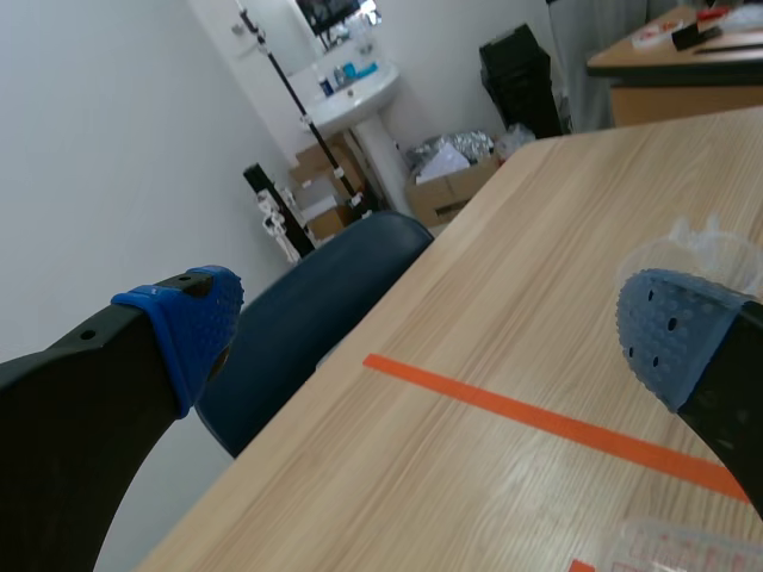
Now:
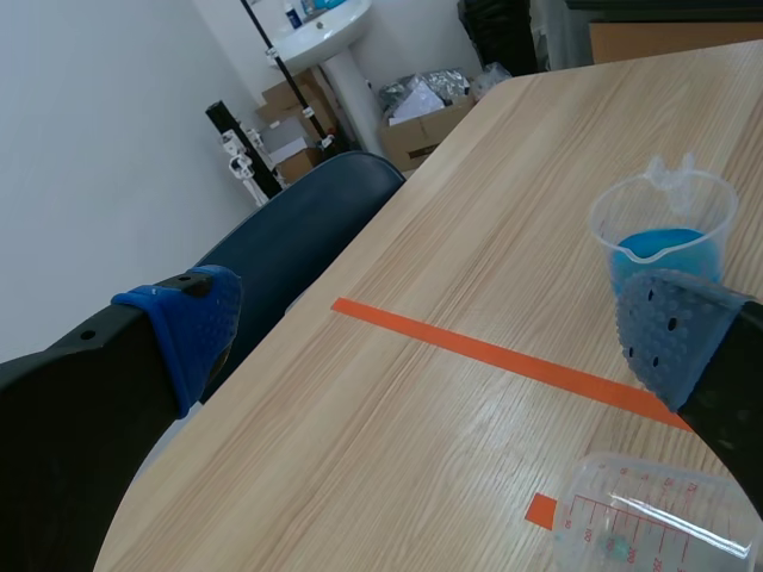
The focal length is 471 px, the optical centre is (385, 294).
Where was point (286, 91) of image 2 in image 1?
[318, 152]
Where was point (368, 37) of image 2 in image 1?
[397, 102]
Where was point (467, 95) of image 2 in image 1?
[492, 155]
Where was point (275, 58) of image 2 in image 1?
[309, 124]
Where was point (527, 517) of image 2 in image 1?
out of view
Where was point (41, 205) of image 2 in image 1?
[89, 262]
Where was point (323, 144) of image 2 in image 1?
[353, 202]
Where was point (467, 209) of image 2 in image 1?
[495, 267]
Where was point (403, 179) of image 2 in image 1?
[431, 237]
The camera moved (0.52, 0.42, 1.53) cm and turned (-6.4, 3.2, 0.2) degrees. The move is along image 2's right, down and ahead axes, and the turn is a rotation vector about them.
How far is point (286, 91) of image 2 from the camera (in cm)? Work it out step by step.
Same point in image 1: (318, 152)
Lens distortion: small
Without the rotation = (318, 152) rotated by (6.4, -3.2, -0.2) degrees = (287, 91)
Disparity in x = 287 - 286 = 1 px, too small to triangulate
Depth ≈ 248.6 cm
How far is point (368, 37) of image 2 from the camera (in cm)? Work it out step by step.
Same point in image 1: (397, 102)
Lens distortion: small
Without the rotation = (397, 102) rotated by (6.4, -3.2, -0.2) degrees = (370, 37)
Disparity in x = 370 - 368 = 2 px, too small to triangulate
Depth ≈ 237.8 cm
